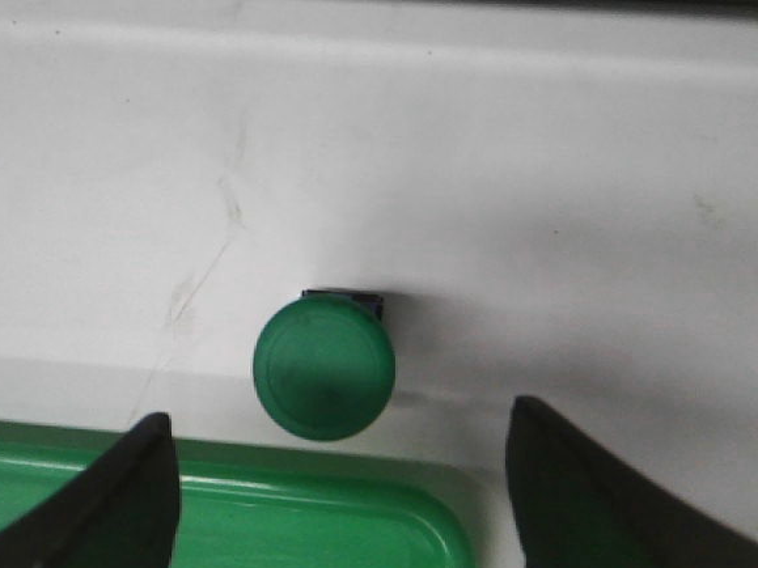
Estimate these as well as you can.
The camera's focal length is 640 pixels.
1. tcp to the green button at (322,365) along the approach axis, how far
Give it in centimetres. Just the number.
5.4
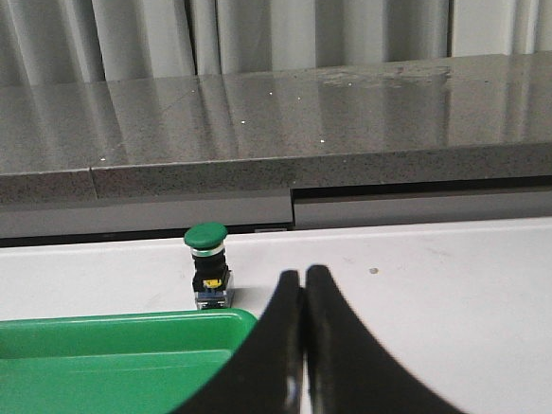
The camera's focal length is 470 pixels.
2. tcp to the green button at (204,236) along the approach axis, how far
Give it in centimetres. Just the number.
26.8
